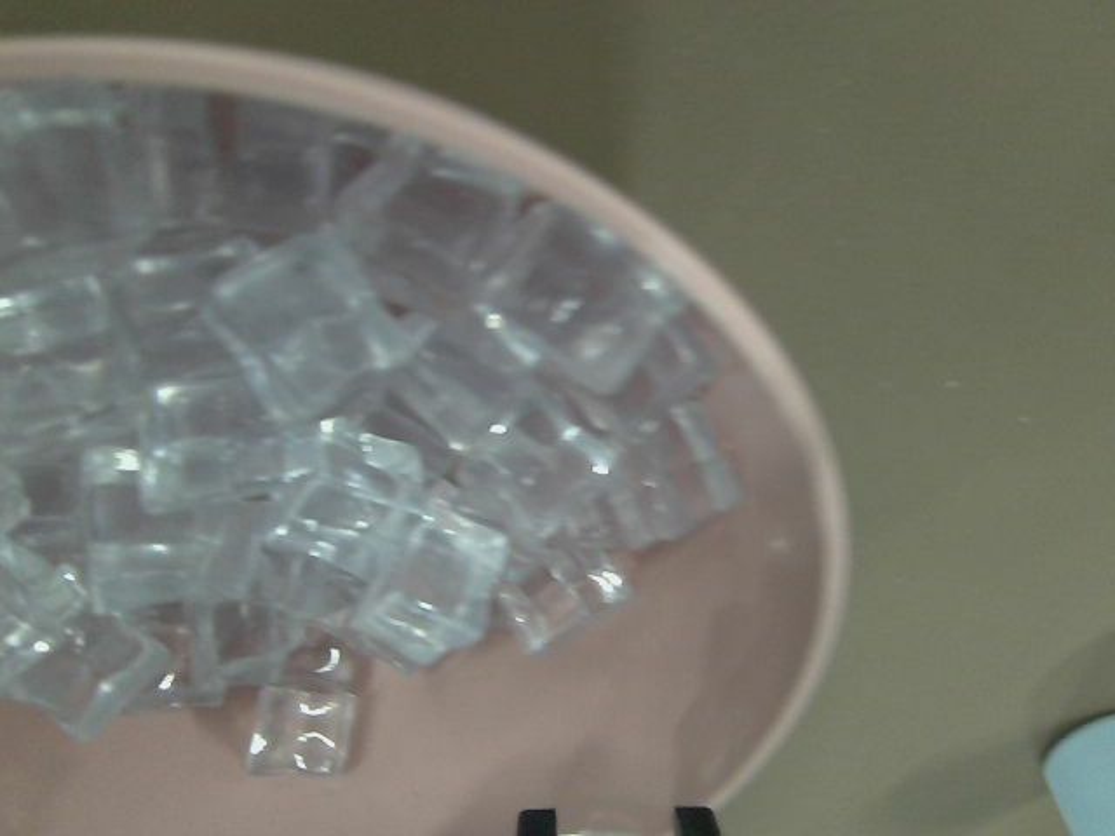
- the ice at (300, 317) est. width: 0.027 m
- the ice at (300, 317) camera depth: 0.137 m
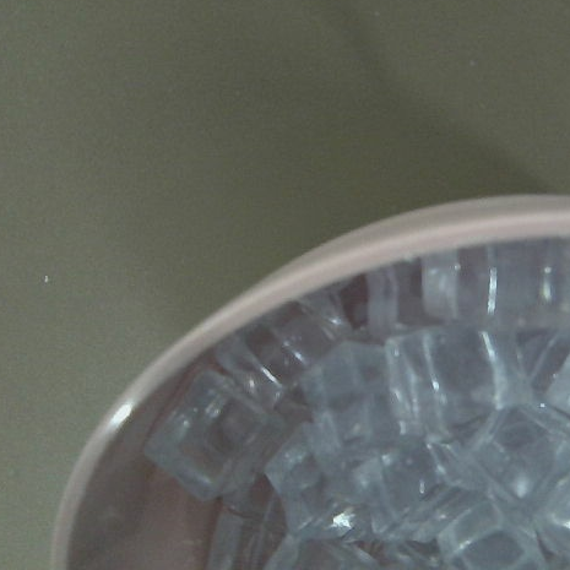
- the ice at (215, 441) camera depth: 0.135 m
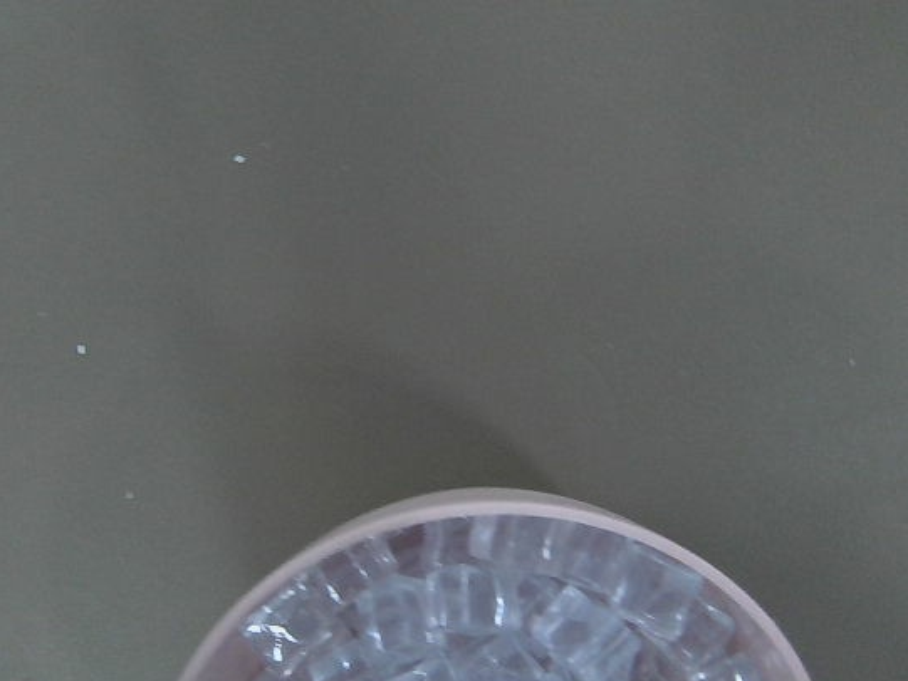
- the ice at (657, 591) camera depth: 0.244 m
